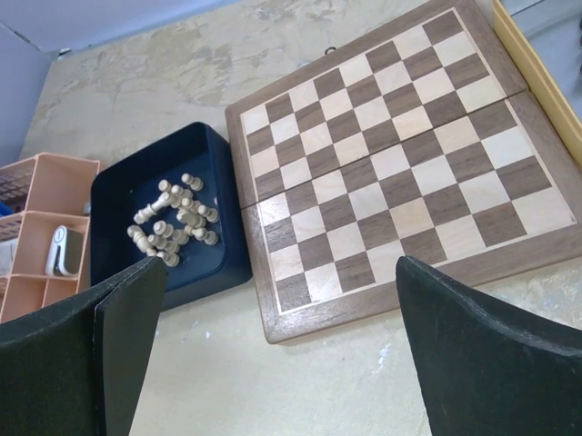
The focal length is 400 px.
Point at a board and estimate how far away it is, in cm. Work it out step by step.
Location: (400, 161)
Edges: (242, 204), (544, 117)
Size in the image = √((544 − 242)² + (204 − 117)²) = 314 px
Physical size ≈ 28.6 cm
Depth = focal length × physical size / size in the image = 400 × 28.6 / 314 = 36.4 cm
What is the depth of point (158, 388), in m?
0.433
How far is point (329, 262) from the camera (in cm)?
36.4
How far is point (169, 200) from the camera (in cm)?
46.9
